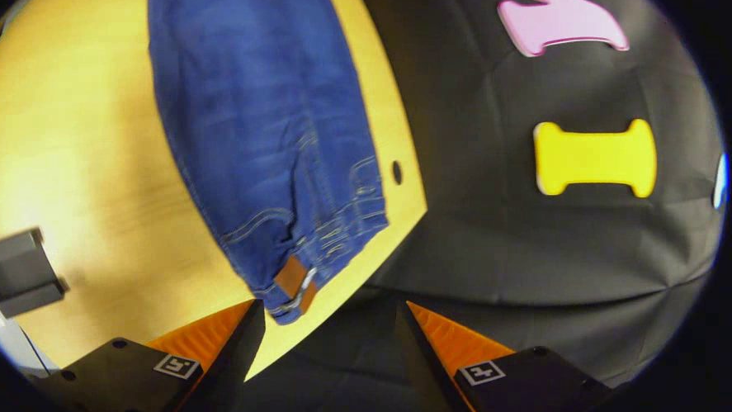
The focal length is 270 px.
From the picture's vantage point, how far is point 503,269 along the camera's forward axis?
22.76 inches

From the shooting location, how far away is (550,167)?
0.444 metres

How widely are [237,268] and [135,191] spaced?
11.6 cm

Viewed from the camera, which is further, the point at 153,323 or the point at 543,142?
the point at 543,142

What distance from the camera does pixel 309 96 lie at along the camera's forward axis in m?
0.309

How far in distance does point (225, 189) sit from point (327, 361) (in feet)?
1.768

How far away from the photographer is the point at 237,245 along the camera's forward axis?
209mm

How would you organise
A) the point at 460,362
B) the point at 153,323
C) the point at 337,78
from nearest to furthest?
the point at 460,362, the point at 153,323, the point at 337,78

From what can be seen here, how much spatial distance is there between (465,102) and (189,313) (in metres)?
0.612

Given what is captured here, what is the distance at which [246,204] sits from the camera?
0.219 meters

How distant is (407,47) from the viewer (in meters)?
0.523

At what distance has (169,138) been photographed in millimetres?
158

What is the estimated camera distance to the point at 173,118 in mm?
159

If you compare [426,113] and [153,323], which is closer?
[153,323]

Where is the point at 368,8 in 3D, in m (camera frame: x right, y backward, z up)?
(0.035, -0.518, 0.588)

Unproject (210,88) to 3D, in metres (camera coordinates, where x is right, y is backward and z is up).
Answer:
(-0.136, -0.184, 0.119)

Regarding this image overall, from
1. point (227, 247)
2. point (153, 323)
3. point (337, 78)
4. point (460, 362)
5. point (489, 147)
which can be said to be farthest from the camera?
point (489, 147)

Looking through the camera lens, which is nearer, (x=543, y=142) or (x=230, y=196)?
(x=230, y=196)

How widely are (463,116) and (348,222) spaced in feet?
1.256

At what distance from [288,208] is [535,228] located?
0.527 metres

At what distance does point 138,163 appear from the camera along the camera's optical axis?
13.9cm

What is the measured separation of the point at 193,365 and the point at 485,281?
68.8 cm

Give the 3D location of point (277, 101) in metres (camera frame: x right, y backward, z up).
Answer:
(-0.094, -0.257, 0.129)
